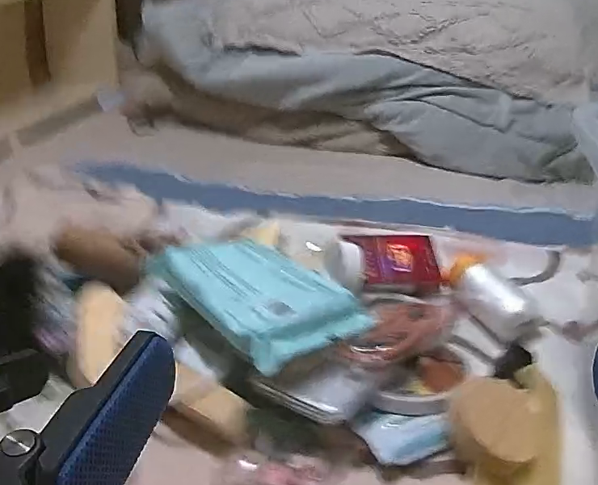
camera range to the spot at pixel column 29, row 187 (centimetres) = 62.5
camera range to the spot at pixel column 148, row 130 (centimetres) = 89.7
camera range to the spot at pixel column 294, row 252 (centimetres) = 48.8
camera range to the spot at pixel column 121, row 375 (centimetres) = 9.7
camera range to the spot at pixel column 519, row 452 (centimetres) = 25.8
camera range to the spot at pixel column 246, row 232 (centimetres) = 54.3
